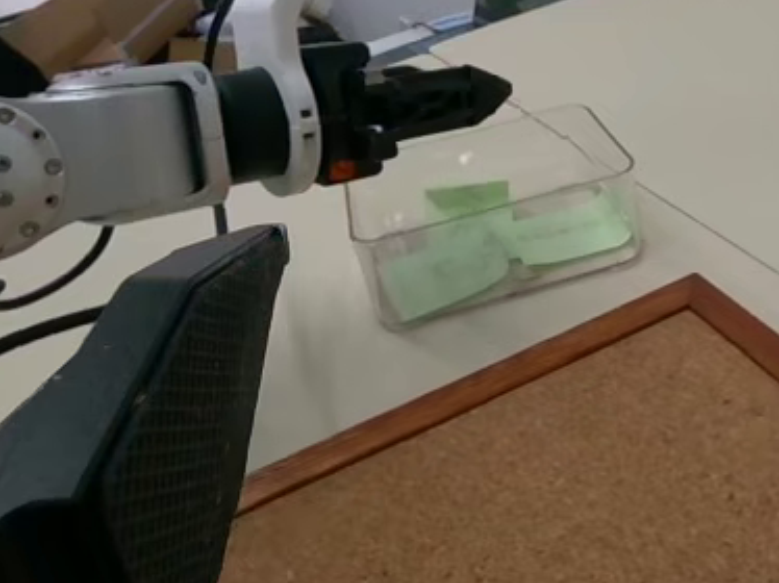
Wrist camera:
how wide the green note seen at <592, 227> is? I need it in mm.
28 mm
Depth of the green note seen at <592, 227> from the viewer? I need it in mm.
451 mm
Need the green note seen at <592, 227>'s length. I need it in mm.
64 mm
